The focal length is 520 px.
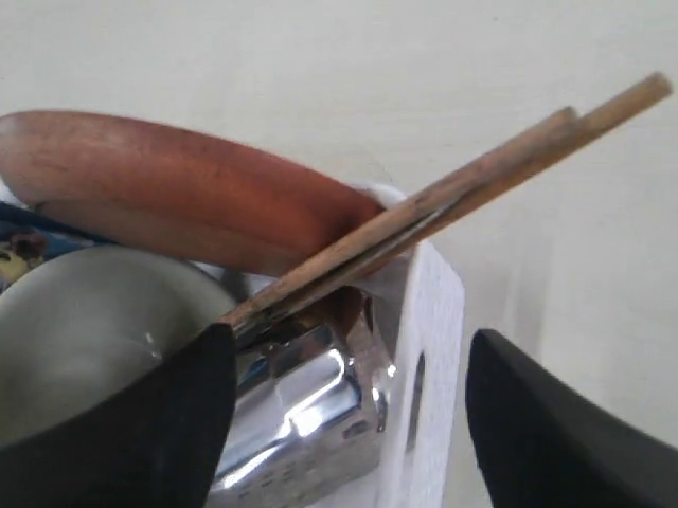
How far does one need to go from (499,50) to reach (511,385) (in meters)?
0.20

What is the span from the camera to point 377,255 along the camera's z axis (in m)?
0.15

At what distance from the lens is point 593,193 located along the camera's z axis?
0.21m

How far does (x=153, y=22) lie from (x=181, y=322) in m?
0.24

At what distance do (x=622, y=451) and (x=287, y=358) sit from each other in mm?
123

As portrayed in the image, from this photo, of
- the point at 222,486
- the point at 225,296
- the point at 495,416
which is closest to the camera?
the point at 495,416

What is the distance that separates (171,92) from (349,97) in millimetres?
135

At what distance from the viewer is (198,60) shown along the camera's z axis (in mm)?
342

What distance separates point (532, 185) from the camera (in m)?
0.23

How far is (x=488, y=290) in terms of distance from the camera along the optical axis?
0.23 metres

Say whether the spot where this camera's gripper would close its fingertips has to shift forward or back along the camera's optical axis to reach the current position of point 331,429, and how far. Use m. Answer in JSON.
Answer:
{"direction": "forward", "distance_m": 0.050}

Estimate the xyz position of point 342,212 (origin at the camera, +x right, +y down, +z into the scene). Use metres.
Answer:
(0.001, -0.006, 0.142)

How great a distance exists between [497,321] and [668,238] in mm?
71

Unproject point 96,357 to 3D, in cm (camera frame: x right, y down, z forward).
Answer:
(-10.4, 5.3, 22.7)

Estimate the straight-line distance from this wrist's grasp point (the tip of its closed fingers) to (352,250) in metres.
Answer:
0.04

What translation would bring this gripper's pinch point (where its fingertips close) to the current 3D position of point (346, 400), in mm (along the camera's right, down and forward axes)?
(1, 20, 47)

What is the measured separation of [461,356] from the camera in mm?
224

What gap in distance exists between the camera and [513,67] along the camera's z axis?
0.798 feet

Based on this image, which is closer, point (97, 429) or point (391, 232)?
point (97, 429)

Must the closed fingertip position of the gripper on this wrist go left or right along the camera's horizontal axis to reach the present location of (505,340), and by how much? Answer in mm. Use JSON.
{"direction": "right", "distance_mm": 33}

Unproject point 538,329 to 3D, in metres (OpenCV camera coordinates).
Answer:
(0.082, 0.039, 0.214)

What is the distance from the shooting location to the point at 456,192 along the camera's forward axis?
121 millimetres

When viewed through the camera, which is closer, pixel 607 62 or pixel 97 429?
pixel 97 429

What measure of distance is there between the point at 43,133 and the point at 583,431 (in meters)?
0.14

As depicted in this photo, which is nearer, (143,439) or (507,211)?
(143,439)

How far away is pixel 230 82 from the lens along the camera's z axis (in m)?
0.32

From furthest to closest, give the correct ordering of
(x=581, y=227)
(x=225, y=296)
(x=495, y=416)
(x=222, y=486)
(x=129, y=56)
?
(x=129, y=56) → (x=225, y=296) → (x=581, y=227) → (x=222, y=486) → (x=495, y=416)
